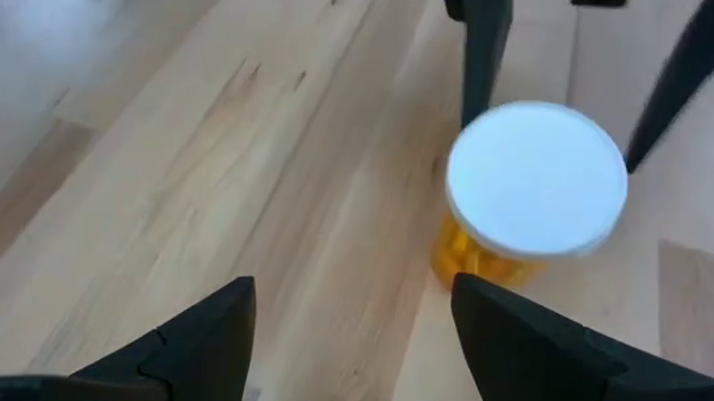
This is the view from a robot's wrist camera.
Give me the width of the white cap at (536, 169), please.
Approximately 47 mm.
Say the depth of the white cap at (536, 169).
Looks like 118 mm.
